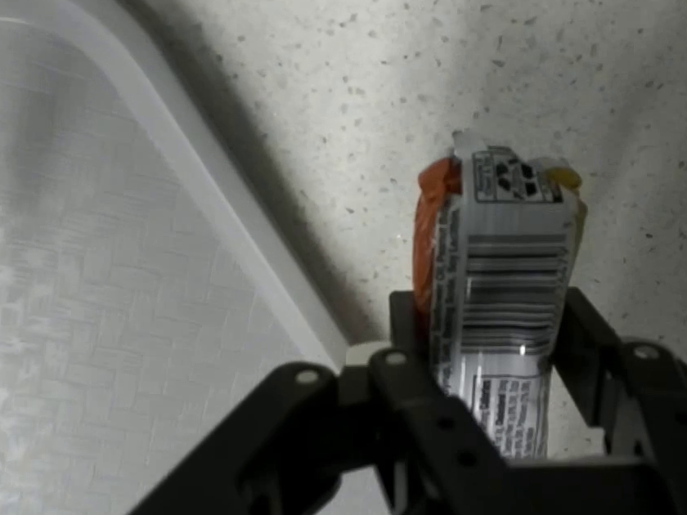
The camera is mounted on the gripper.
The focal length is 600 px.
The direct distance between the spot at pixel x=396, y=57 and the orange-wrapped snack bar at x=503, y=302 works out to 101 millimetres.
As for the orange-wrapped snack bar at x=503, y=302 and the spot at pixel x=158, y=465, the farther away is the spot at pixel x=158, y=465.
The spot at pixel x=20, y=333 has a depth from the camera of 217 millimetres.
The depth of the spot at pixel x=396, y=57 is 201 millimetres.
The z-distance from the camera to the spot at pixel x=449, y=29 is 200 millimetres.
